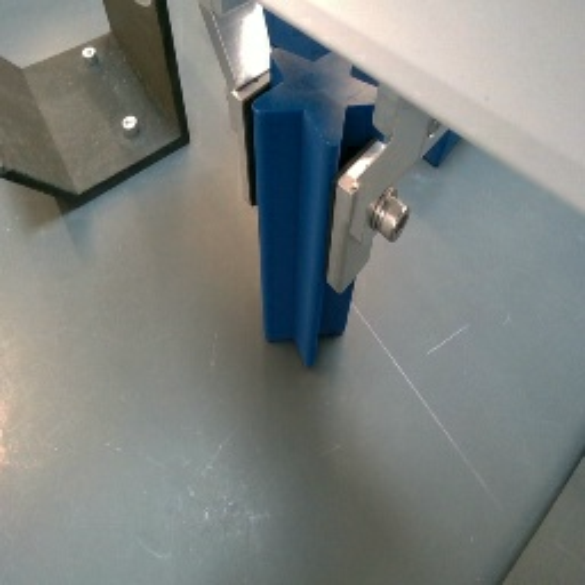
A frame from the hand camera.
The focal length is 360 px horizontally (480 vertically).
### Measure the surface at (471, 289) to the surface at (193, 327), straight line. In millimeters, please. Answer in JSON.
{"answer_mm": 159}

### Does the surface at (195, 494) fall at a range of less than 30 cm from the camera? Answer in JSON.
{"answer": true}

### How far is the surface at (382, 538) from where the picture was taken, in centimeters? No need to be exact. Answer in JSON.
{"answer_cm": 15}

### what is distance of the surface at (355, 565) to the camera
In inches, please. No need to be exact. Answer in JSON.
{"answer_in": 6}

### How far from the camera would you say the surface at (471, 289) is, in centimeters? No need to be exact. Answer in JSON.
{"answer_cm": 21}

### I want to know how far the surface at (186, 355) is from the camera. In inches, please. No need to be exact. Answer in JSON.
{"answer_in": 7}

